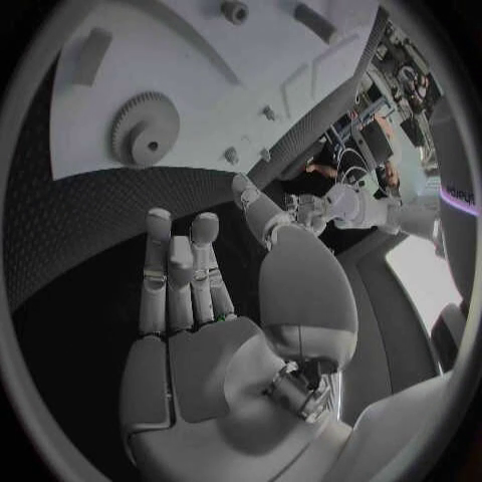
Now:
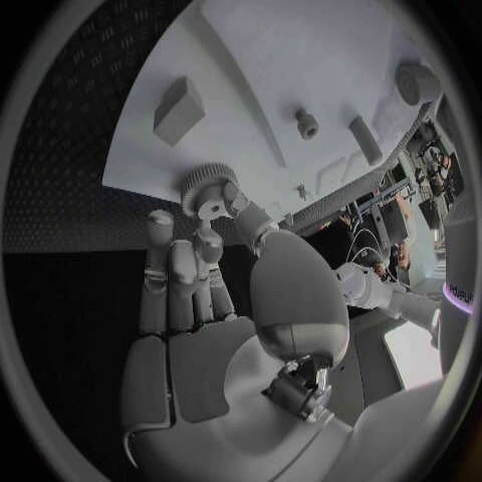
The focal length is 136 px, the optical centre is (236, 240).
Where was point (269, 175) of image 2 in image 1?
[223, 98]
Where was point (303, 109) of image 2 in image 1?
[230, 1]
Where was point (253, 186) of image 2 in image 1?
[209, 117]
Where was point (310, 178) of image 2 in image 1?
[274, 95]
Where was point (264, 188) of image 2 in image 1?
[223, 117]
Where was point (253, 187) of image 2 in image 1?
[209, 118]
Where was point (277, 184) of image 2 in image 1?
[237, 109]
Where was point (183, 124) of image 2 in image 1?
moved
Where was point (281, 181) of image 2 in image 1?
[240, 104]
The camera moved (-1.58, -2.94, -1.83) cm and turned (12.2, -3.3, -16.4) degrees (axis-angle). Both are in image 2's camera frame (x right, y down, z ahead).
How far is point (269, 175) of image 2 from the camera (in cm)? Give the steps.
Match in image 1: (223, 98)
Lens distortion: too large to triangulate
Depth by eye ≈ 15.6 cm
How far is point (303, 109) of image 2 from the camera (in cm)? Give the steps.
Match in image 1: (230, 1)
Lens distortion: too large to triangulate
Depth by eye ≈ 6.9 cm
